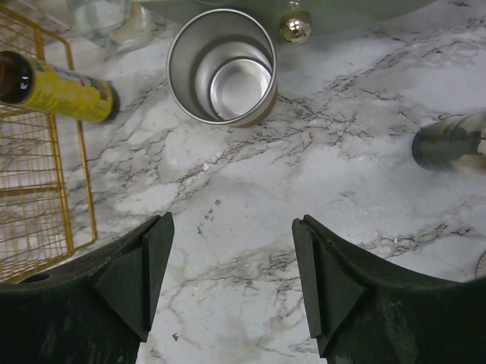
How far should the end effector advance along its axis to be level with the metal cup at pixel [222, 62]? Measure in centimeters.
18.2 centimeters or so.
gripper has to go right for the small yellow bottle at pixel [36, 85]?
no
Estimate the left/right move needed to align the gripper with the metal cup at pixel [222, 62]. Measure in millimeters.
About 15 millimeters to the left, I think.
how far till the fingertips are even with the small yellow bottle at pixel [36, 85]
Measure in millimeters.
About 108 millimeters.
